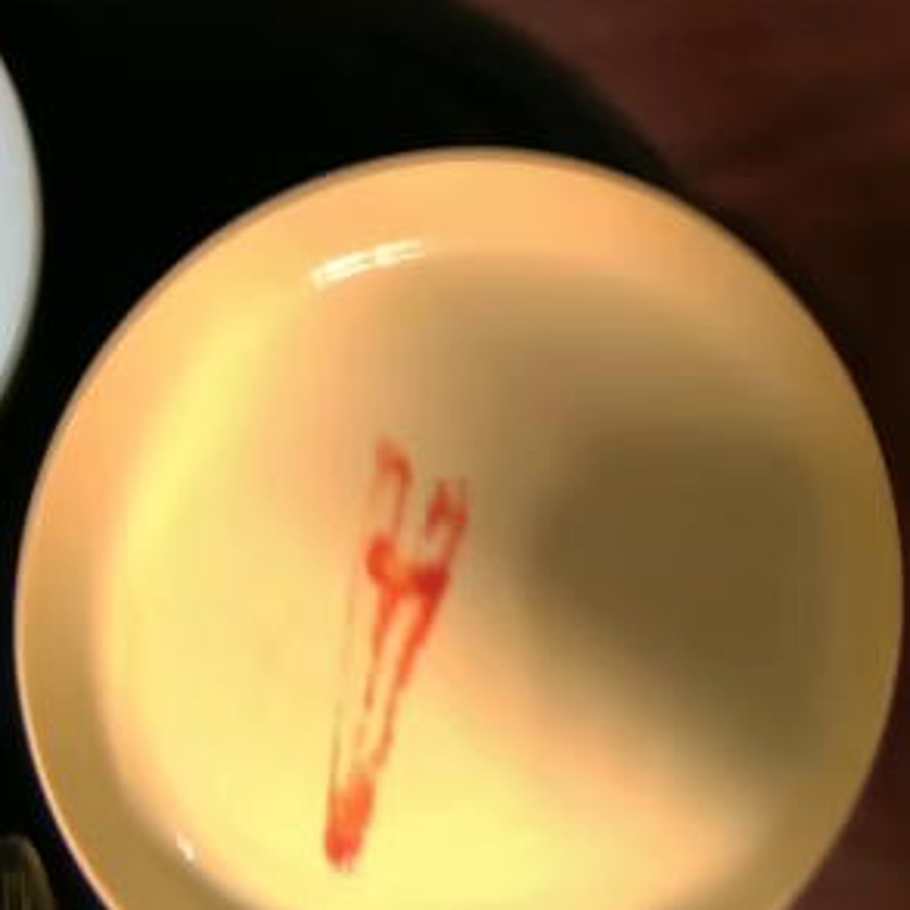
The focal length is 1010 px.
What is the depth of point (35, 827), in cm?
22.6
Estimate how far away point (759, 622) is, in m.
0.21
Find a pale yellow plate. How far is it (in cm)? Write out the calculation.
Pixel: (464, 600)
Endpoints: (17, 622), (899, 622)
Span in pixels = 899 - 17 = 882 px
True span ≈ 18.0 cm
Distance from the camera = focal length · true span / span in pixels = 1010 · 18.0 / 882 = 20.6 cm
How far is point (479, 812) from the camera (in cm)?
21.5
